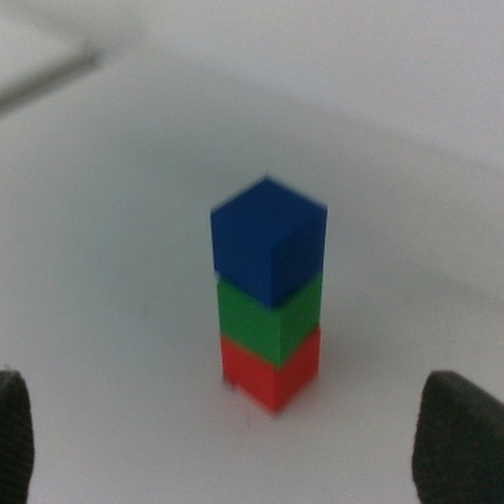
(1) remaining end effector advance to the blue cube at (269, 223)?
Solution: 9.6 in.
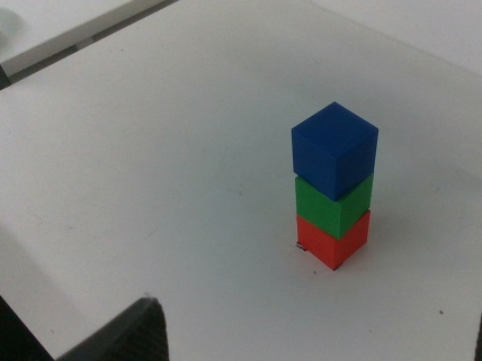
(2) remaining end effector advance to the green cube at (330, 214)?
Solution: 11.9 in.
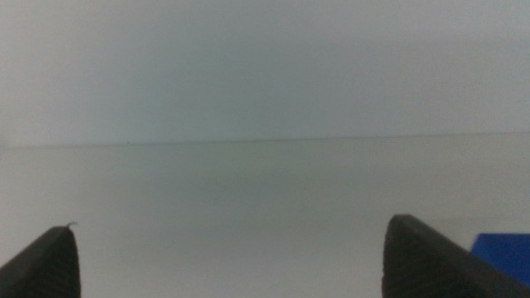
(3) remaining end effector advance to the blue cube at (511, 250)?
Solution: 10.2 in.
